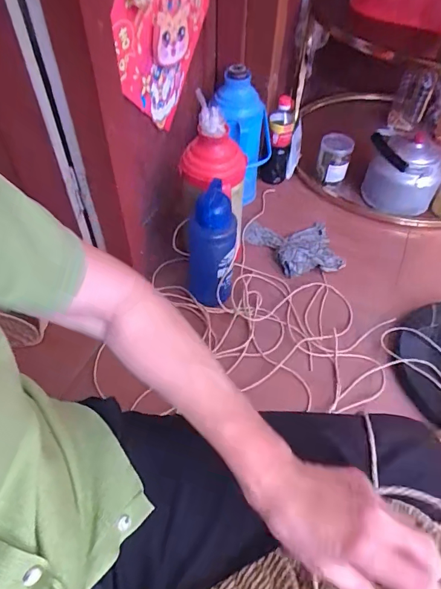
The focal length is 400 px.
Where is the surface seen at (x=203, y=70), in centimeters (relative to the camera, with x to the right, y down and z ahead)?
(-4.0, -54.5, 98.5)

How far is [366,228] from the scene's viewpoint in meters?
1.16

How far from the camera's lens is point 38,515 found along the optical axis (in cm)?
30.1

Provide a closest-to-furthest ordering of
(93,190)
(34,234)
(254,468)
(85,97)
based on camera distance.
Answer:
(34,234) → (254,468) → (85,97) → (93,190)

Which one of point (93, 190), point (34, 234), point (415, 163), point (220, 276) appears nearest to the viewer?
point (34, 234)

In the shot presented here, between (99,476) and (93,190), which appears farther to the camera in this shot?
(93,190)

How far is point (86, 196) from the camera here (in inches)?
31.81

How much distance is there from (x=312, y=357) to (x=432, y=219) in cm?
60.1

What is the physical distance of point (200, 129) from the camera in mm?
836

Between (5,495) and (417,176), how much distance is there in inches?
45.48

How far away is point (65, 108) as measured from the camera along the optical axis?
2.180 feet

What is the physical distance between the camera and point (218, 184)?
0.80 m

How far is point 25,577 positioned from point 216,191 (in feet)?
2.17

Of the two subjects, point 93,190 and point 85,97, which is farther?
point 93,190

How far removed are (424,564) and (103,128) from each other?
0.69 meters

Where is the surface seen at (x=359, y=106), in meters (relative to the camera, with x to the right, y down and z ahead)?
(0.530, -0.719, 1.547)

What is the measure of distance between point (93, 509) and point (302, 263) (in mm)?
820

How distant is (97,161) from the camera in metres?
0.73

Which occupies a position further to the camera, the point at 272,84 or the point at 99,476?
the point at 272,84

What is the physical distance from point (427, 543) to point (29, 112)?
70.9cm

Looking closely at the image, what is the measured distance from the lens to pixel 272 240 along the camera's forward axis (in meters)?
1.14

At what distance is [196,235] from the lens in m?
0.88

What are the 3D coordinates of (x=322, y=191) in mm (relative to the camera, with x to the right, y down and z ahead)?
(312, -316, 1240)
